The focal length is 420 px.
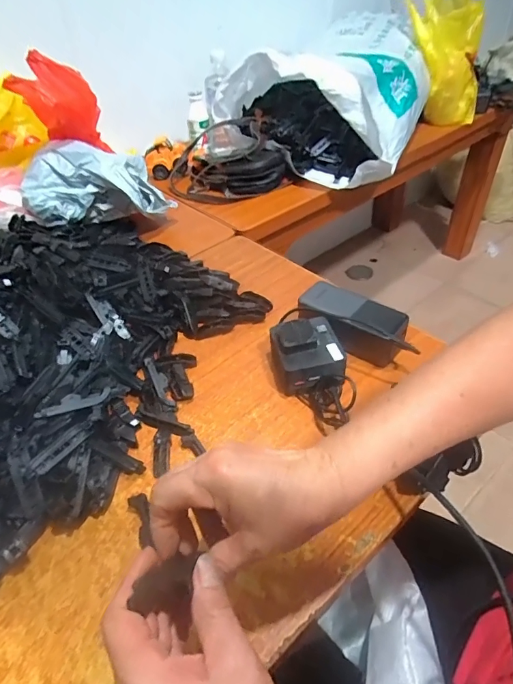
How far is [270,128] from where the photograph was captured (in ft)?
3.022

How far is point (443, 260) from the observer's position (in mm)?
1692

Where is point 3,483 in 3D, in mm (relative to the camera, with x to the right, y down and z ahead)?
(-231, 129, 382)

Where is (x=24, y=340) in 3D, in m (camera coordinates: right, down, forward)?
(-0.269, -0.001, 0.485)

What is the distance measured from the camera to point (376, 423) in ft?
0.915

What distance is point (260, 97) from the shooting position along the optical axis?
0.999 metres

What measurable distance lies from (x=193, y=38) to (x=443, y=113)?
0.852 metres

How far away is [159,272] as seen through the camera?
0.599m

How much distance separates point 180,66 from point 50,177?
1011mm

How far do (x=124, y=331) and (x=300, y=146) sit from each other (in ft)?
1.954

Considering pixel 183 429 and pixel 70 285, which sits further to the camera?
pixel 70 285

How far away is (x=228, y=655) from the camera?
222mm

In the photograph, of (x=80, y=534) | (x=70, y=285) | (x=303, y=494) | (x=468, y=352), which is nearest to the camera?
(x=303, y=494)

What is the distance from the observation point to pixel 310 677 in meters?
0.552

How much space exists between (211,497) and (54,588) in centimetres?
20.1

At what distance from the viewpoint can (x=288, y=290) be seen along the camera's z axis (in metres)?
0.625

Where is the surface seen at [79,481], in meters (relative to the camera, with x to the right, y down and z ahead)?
(-0.165, 0.130, 0.390)

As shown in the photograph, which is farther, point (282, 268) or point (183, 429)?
point (282, 268)

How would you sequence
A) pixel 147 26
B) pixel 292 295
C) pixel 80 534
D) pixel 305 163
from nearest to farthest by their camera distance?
pixel 80 534 < pixel 292 295 < pixel 305 163 < pixel 147 26

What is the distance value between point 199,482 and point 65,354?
32.1cm

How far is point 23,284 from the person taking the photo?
0.531m

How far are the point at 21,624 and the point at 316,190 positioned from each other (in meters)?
0.824

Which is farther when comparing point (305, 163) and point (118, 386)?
point (305, 163)
